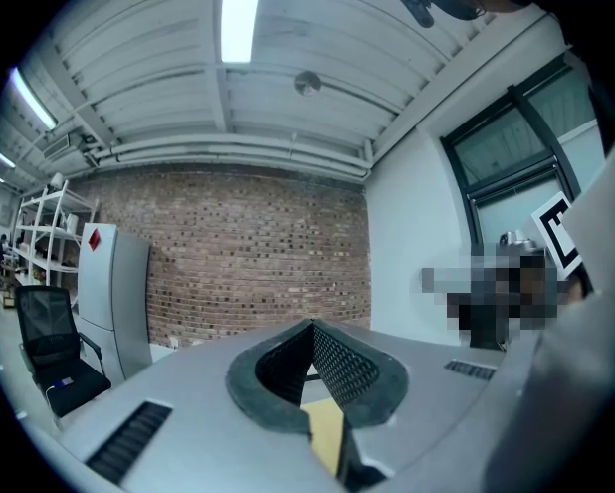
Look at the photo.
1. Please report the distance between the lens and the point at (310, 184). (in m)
1.802 m
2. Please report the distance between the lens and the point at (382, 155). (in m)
1.564 m
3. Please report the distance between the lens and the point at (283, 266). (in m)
1.547 m
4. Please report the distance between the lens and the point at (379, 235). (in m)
1.715 m
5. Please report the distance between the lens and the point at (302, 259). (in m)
1.615 m
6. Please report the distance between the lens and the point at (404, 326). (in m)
1.220 m
